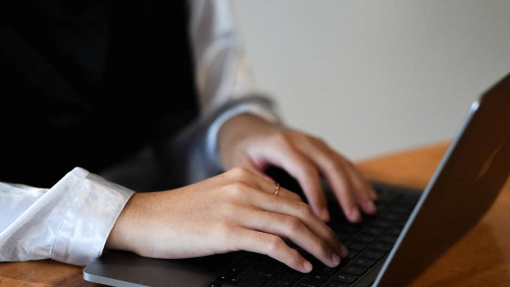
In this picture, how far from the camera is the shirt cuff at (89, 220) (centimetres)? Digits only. 61.3
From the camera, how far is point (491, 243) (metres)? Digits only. 0.668
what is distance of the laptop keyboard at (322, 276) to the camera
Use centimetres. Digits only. 57.4
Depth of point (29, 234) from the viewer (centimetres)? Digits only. 61.7
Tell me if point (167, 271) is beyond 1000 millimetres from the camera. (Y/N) N
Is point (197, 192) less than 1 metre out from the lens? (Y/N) Y
